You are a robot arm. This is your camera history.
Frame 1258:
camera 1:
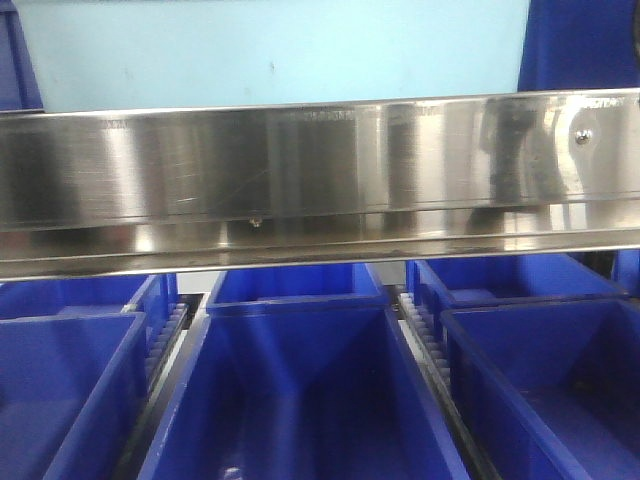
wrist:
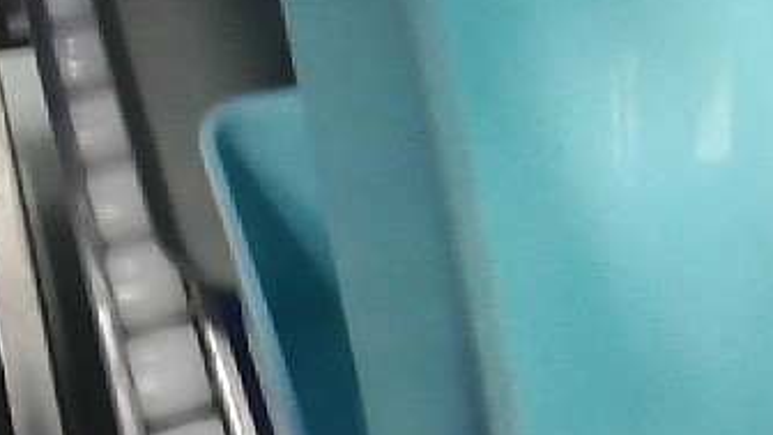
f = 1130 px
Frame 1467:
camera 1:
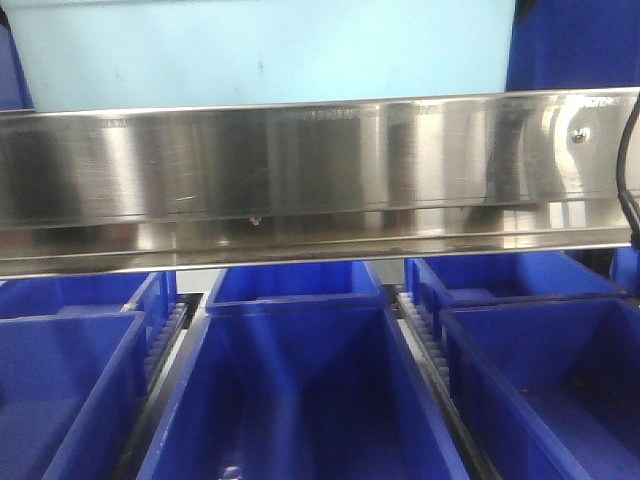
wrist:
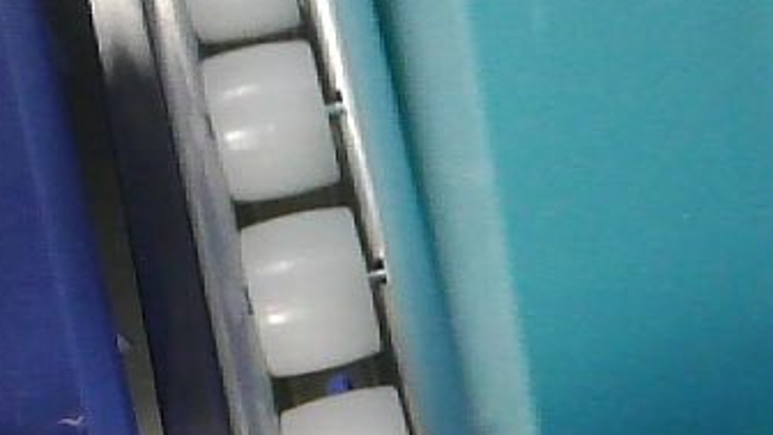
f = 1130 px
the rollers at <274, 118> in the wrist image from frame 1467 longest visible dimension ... 3.4 cm
